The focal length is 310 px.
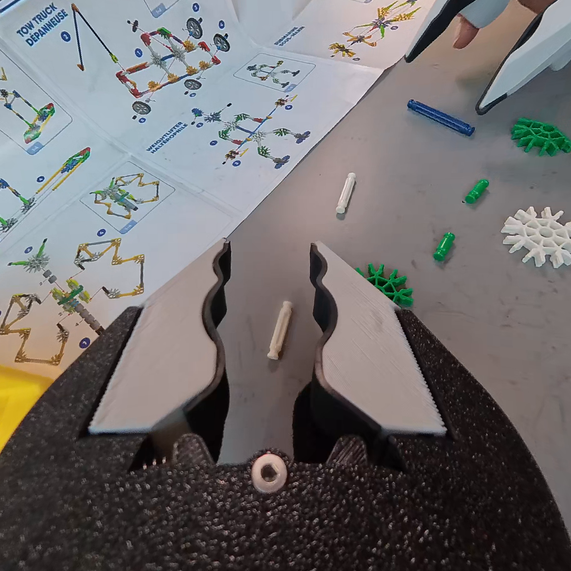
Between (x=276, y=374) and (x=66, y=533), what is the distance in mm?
125

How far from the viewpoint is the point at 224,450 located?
153 mm

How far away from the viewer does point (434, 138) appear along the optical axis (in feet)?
0.749

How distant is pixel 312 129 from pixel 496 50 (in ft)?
0.560

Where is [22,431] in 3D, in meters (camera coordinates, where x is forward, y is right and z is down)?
(0.061, -0.053, 0.029)

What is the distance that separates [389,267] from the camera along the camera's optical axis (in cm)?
18.6

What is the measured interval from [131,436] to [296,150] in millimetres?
234

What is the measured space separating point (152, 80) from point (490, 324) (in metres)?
0.354

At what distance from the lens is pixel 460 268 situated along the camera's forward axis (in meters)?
0.179

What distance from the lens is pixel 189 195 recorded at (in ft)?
0.783

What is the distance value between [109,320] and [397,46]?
1.122 feet

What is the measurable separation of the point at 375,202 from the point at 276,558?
0.200 meters

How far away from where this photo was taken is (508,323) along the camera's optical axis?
0.162 meters

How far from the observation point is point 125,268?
0.214 meters

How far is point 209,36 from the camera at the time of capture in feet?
1.014

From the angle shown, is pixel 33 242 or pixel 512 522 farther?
pixel 33 242

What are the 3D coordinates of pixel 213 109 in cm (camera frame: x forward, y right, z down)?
(28.8, -7.0, -16.9)

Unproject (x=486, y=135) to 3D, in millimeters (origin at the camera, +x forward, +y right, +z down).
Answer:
(222, 141, -107)

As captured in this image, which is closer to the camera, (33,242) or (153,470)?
(153,470)

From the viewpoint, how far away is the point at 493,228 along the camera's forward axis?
0.188 m
